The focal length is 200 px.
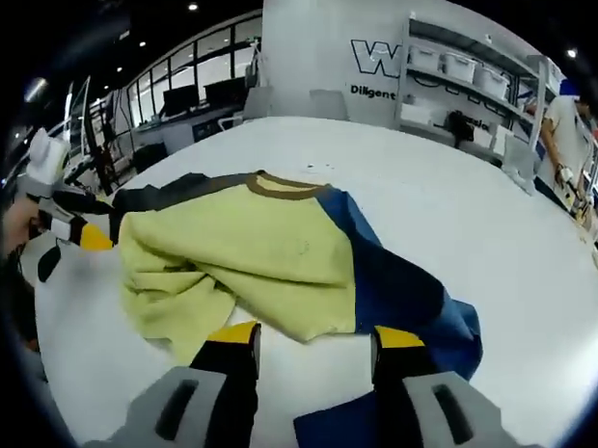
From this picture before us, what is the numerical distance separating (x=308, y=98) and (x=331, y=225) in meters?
2.465

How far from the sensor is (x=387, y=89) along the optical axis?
5.935ft

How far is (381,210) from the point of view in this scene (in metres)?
0.264

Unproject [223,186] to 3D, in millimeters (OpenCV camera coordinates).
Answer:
(-127, -64, 321)

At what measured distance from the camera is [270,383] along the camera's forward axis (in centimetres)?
10.6

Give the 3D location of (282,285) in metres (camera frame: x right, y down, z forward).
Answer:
(-0.014, 0.052, 0.165)

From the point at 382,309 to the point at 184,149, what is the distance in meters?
0.712

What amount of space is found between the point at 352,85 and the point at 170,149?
2.224 m

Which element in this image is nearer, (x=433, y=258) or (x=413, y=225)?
(x=433, y=258)

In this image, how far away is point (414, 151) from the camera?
51.5cm

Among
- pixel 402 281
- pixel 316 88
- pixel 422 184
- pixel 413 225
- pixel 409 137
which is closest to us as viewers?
pixel 402 281

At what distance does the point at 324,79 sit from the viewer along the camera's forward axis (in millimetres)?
1977

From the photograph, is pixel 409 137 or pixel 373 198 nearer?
pixel 373 198

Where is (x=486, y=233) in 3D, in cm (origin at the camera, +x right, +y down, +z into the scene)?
(29.6, 1.1, 21.9)

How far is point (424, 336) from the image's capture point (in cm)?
10.9

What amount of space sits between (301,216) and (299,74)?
97.32 inches

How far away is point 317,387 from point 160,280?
5.57 inches

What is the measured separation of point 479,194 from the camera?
327mm

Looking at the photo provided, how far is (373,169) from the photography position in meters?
0.380

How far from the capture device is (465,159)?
545 mm

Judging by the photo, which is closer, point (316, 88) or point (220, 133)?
point (220, 133)

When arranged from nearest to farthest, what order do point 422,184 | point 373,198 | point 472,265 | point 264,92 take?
point 472,265
point 373,198
point 422,184
point 264,92

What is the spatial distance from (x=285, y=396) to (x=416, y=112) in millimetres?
2023
